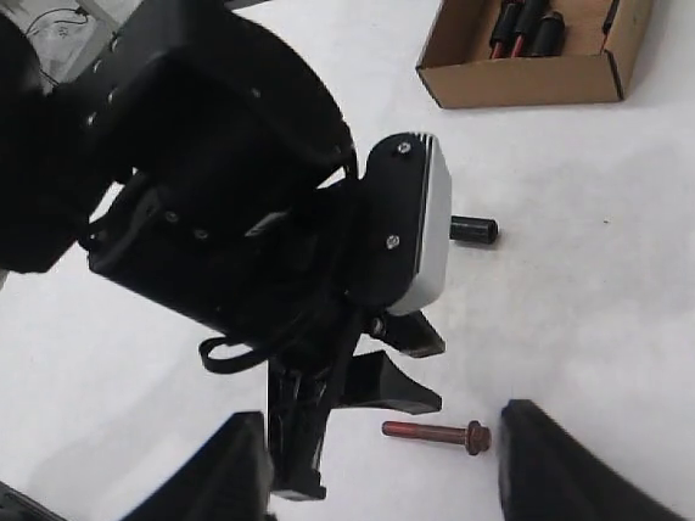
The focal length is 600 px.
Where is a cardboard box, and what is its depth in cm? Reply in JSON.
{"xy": [528, 83], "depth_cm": 44.0}
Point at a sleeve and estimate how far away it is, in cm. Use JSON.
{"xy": [474, 229], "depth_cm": 42.0}
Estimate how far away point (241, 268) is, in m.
0.225
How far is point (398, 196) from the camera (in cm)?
21.6
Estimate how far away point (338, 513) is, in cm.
39.6
